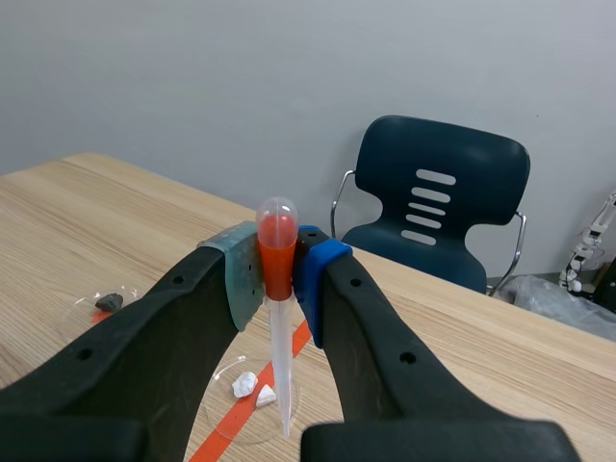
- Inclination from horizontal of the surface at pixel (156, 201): 0°
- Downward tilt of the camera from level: 34°
